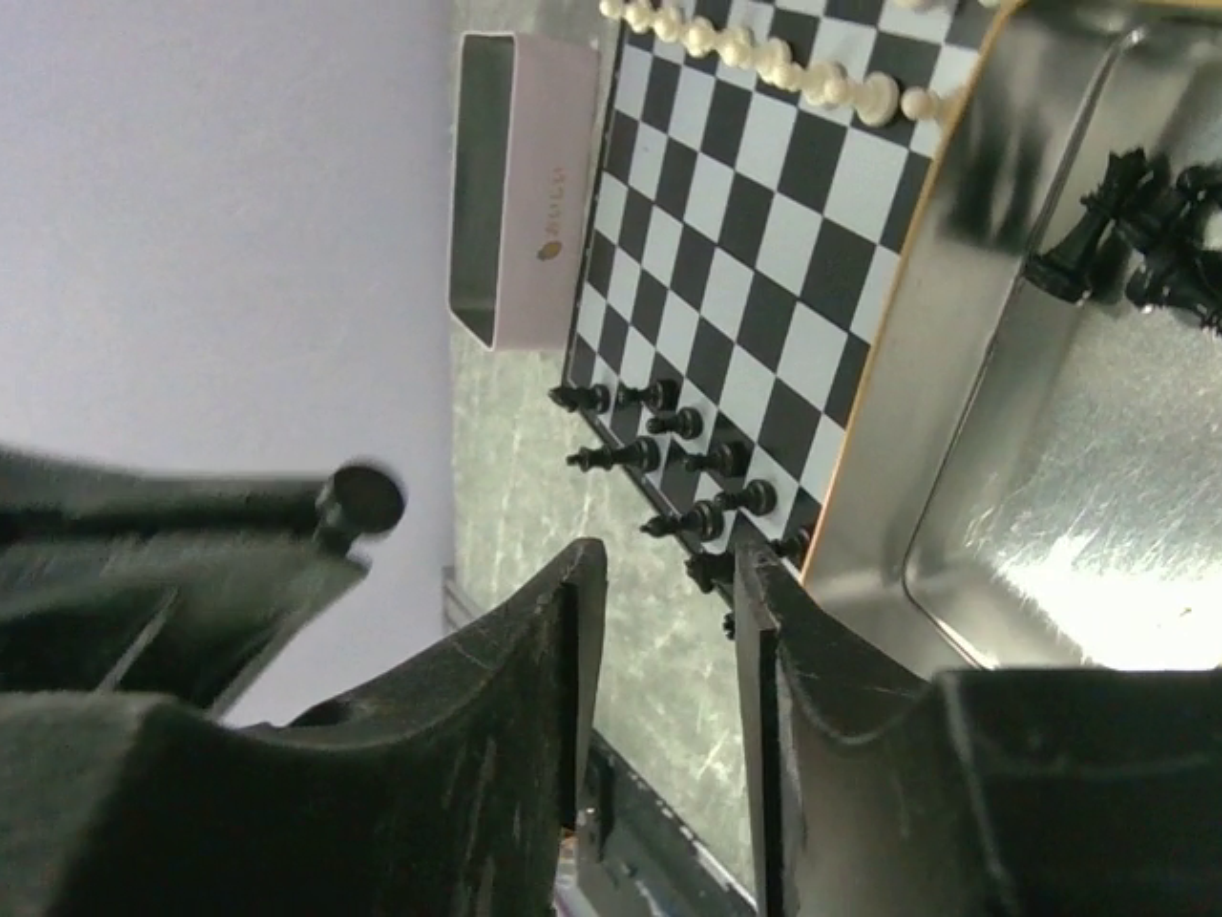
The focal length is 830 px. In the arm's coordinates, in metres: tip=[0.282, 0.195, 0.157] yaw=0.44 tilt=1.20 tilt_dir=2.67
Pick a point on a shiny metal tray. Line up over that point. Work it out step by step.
Shiny metal tray: at (1077, 530)
Going straight down, the gripper lands at: (1130, 512)
Error right in the picture ≈ -0.015 m
Error up in the picture ≈ -0.007 m
Picture right, in the arm's axes = (cos(yaw), sin(yaw)) = (cos(0.44), sin(0.44)) = (0.905, 0.426)
Picture up, in the arm's axes = (-sin(yaw), cos(yaw)) = (-0.426, 0.905)
Move = error right × picture right + error up × picture up = -0.015 × (0.905, 0.426) + (-0.007) × (-0.426, 0.905) = (-0.011, -0.013) m
New position = tip + move = (0.282, 0.195) + (-0.011, -0.013) = (0.271, 0.182) m
Distance to move = √((-0.011)² + (-0.013)²) = 0.017 m
Lined up before the move (within 0.02 m)? 0.017 < 0.02, so yes
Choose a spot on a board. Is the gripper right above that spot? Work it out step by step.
Board: at (757, 191)
Going straight down, the gripper lands at: (1130, 512)
Error right in the picture ≈ -0.148 m
Error up in the picture ≈ 0.118 m
Picture right, in the arm's axes = (cos(yaw), sin(yaw)) = (cos(0.44), sin(0.44)) = (0.905, 0.426)
Picture up, in the arm's axes = (-sin(yaw), cos(yaw)) = (-0.426, 0.905)
Move = error right × picture right + error up × picture up = -0.148 × (0.905, 0.426) + 0.118 × (-0.426, 0.905) = (-0.184, 0.044) m
New position = tip + move = (0.282, 0.195) + (-0.184, 0.044) = (0.098, 0.239) m
Distance to move = √((-0.184)² + 0.044²) = 0.189 m
Lined up (within 0.02 m)? 0.189 ≥ 0.02, so no
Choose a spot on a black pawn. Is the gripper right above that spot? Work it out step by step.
Black pawn: at (1060, 266)
Going straight down, the gripper lands at: (1130, 512)
Error right in the picture ≈ -0.011 m
Error up in the picture ≈ 0.067 m
Picture right, in the arm's axes = (cos(yaw), sin(yaw)) = (cos(0.44), sin(0.44)) = (0.905, 0.426)
Picture up, in the arm's axes = (-sin(yaw), cos(yaw)) = (-0.426, 0.905)
Move = error right × picture right + error up × picture up = -0.011 × (0.905, 0.426) + 0.067 × (-0.426, 0.905) = (-0.038, 0.056) m
New position = tip + move = (0.282, 0.195) + (-0.038, 0.056) = (0.244, 0.251) m
Distance to move = √((-0.038)² + 0.056²) = 0.068 m
Lined up (within 0.02 m)? 0.068 ≥ 0.02, so no
